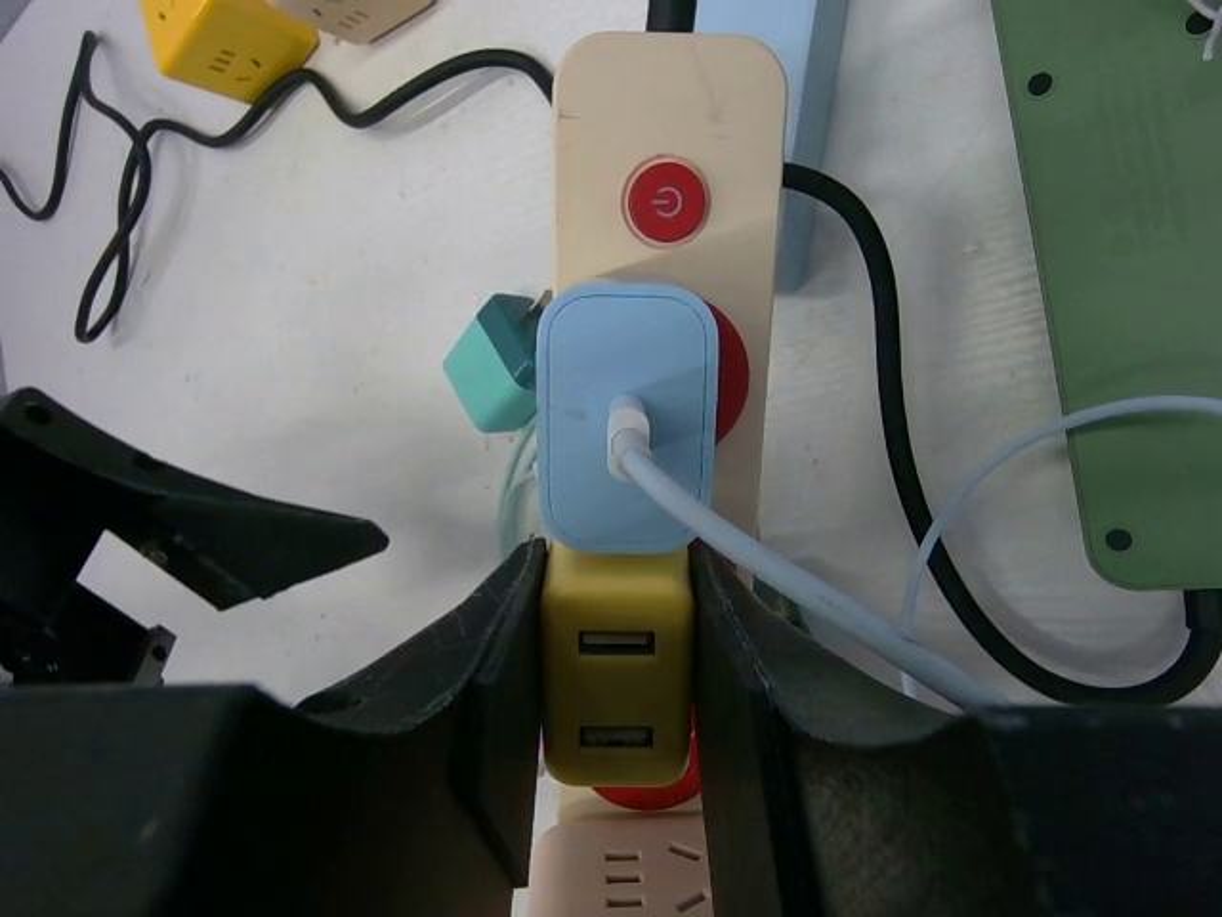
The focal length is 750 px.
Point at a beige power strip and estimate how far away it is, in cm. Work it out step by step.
Location: (690, 106)
Opposite edges: (559, 272), (772, 286)
Size in the image = √((772 − 559)² + (286 − 272)²) = 213 px
Physical size ≈ 4.2 cm
Distance = focal length × physical size / size in the image = 750 × 4.2 / 213 = 14.8 cm
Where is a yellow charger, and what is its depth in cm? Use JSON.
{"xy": [617, 612], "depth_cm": 11.6}
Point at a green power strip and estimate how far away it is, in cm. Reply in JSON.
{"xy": [1114, 90], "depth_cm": 17.8}
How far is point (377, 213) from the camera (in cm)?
37.8
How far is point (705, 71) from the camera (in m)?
0.14
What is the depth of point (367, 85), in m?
0.38
